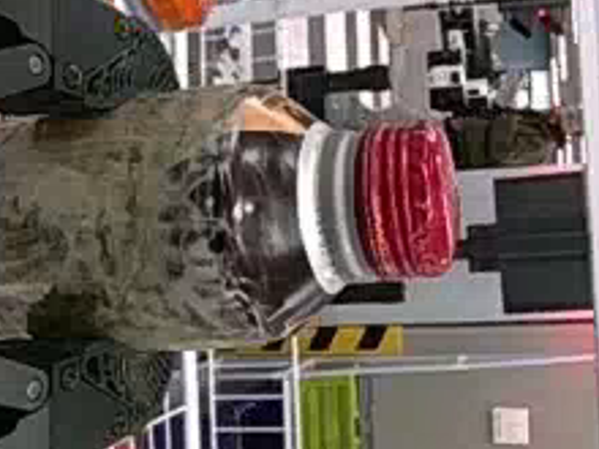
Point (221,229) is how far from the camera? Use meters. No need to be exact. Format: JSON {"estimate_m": 0.13}
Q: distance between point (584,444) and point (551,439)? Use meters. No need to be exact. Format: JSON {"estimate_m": 0.11}
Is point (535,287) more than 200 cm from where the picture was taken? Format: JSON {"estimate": false}
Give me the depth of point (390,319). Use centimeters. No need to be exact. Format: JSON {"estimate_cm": 210}
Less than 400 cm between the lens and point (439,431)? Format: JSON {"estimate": true}
